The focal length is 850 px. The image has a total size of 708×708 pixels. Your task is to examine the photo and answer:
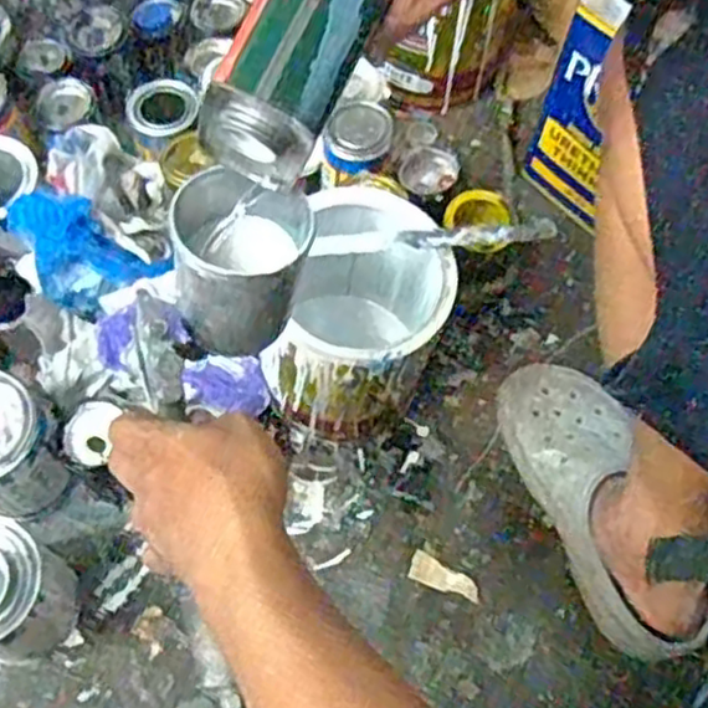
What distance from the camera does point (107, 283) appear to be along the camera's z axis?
0.84m

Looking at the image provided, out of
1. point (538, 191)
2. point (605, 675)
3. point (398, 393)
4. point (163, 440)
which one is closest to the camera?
point (163, 440)

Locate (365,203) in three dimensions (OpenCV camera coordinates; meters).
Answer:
(0.009, -0.130, 0.737)

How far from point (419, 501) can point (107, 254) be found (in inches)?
15.23

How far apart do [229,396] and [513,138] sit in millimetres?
474

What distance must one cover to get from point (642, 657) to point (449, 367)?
32.5 cm

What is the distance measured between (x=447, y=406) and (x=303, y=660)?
579 millimetres

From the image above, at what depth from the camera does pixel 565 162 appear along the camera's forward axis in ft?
3.06

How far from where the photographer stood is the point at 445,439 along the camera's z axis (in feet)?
2.86

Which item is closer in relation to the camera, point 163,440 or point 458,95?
point 163,440

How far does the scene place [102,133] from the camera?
91.7 cm

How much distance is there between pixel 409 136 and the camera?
1.01 metres

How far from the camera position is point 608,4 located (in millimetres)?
789

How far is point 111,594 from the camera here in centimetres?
78.4

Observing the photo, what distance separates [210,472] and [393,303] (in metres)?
0.53

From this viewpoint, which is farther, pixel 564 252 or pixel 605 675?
pixel 564 252

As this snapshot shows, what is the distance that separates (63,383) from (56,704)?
29.9 cm

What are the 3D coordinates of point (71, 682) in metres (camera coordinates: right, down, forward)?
(-0.256, 0.298, 0.745)

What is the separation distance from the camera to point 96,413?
0.76 m

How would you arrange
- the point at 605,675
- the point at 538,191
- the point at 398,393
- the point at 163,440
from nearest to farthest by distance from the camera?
the point at 163,440 < the point at 605,675 < the point at 398,393 < the point at 538,191

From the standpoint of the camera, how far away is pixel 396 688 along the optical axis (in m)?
0.32

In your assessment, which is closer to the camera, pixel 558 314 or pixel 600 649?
pixel 600 649

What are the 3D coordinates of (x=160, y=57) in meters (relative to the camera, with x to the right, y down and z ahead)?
(-0.222, -0.341, 0.963)
